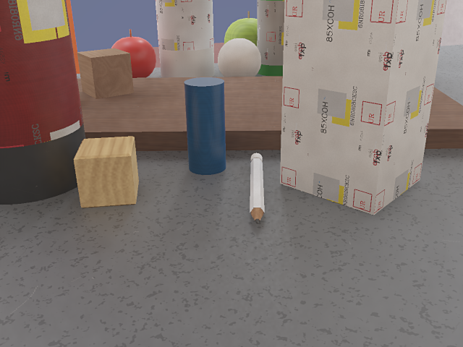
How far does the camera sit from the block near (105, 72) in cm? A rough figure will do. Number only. 51
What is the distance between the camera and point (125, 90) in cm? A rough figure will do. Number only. 53
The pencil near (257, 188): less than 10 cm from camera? no
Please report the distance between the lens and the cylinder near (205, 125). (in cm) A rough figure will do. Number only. 35
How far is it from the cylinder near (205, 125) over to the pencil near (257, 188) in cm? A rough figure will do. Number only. 6
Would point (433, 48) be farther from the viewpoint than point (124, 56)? no
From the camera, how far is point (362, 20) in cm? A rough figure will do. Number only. 27
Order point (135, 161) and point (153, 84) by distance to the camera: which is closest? point (135, 161)
